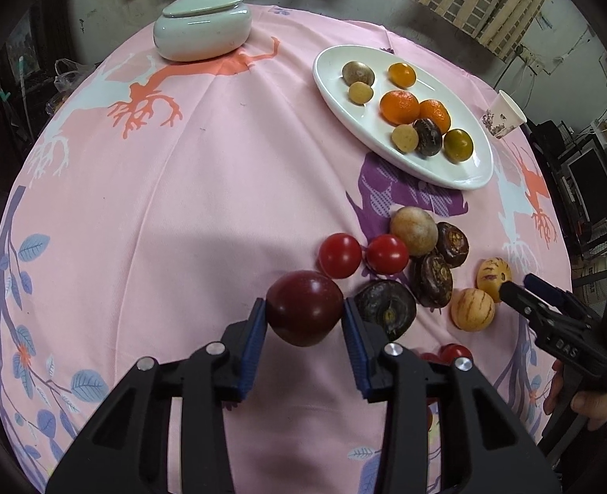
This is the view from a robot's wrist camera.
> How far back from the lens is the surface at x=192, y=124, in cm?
18.3cm.
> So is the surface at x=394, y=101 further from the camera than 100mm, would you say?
Yes.
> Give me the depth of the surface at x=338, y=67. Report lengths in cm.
24.4cm.
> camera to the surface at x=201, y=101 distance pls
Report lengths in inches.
7.6in.
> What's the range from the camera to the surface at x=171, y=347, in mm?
130mm.
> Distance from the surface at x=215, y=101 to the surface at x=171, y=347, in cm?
22.2cm.
